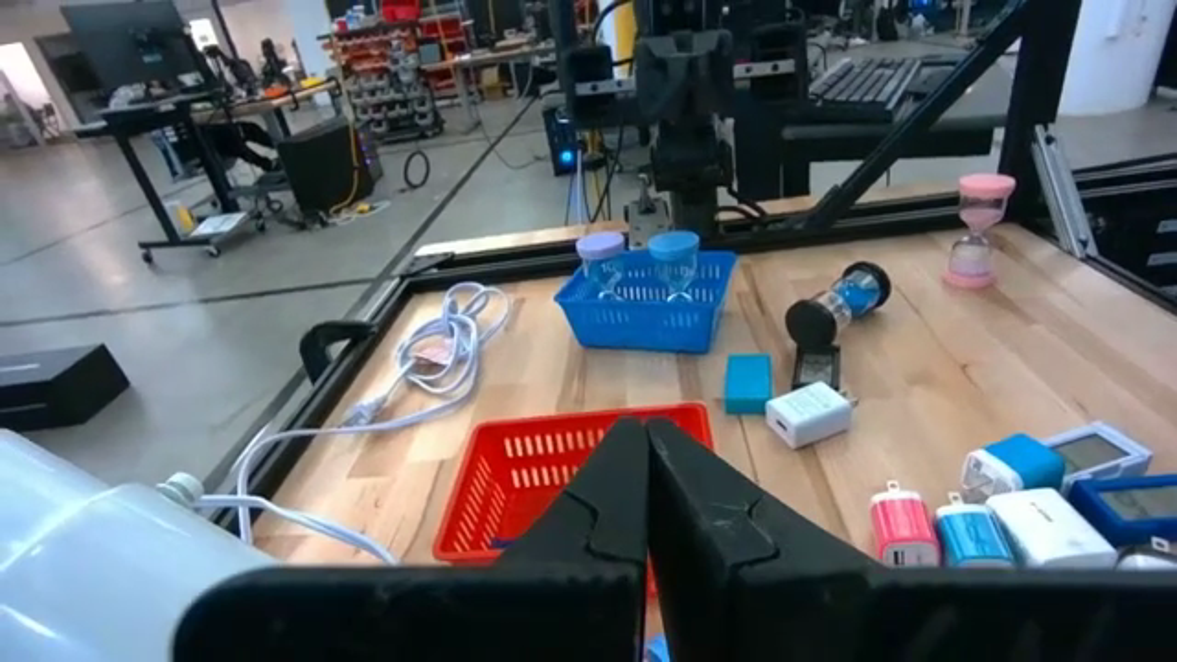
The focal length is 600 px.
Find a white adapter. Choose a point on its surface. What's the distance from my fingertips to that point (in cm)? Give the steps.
Where the fingertips would meet: at (649, 441), depth ≈ 11.0 cm
White adapter: at (806, 414), depth ≈ 41.1 cm
Forward = object depth - fingertip depth = 41.1 - 11.0 = 30.1 cm
Right of the fingertips ≈ 13.7 cm
Down from the fingertips ≈ 3.5 cm
Total distance = √(forward² + right² + down²) = √(30.1² + 13.7² + 3.5²) = 33.3 cm
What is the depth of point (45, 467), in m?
0.239
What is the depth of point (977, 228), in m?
0.558
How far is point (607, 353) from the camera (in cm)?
56.3
